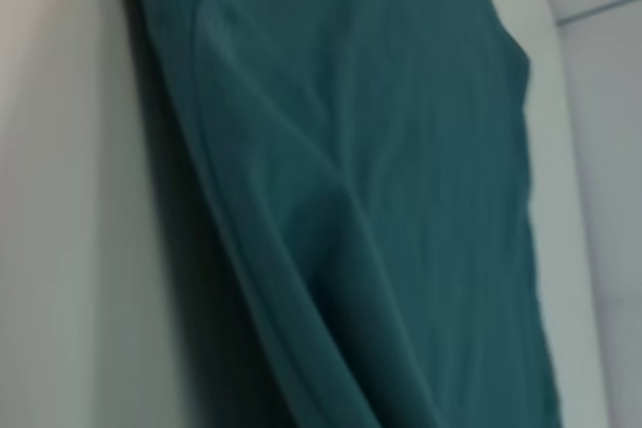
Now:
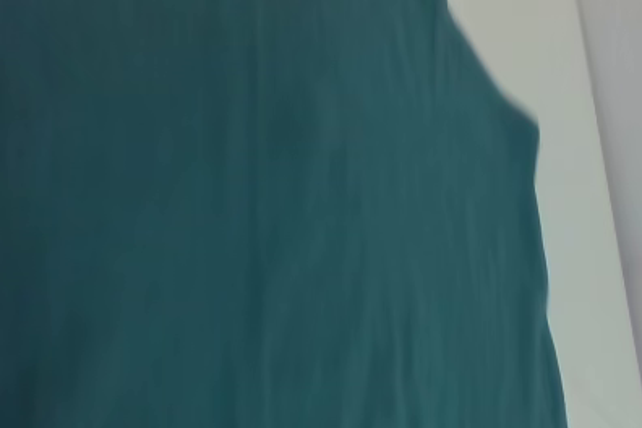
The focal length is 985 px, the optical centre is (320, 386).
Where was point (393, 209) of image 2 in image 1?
[443, 166]
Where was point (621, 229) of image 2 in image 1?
[594, 261]
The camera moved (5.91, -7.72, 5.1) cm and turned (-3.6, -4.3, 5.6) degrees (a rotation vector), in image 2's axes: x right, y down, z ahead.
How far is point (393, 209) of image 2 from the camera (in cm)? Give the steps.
Match in image 1: (443, 166)
Lens distortion: small
With the camera's turn undone = (443, 166) rotated by (3.6, 4.3, -5.6) degrees = (496, 82)
Parallax in y = 82 - 209 = -127 px
Pixels from centre = 82 - 386 = -304 px
Depth = (focal length * move down - pixels from centre * move ahead) / parallax = (985 * (-7.72) - (-304) * 5.1) / (-127) = (-7604.2 - (-1550.4)) / (-127) = -6053.8 / (-127) = 47.7 cm
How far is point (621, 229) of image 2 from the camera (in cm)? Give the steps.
Match in image 1: (594, 261)
Lens distortion: small
With the camera's turn undone = (594, 261) rotated by (3.6, 4.3, -5.6) degrees = (662, 163)
Parallax in y = 163 - 229 = -66 px
Pixels from centre = 163 - 386 = -223 px
Depth = (focal length * move down - pixels from centre * move ahead) / parallax = (985 * (-7.72) - (-223) * 5.1) / (-66) = (-7604.2 - (-1137.3)) / (-66) = -6466.9 / (-66) = 98.0 cm
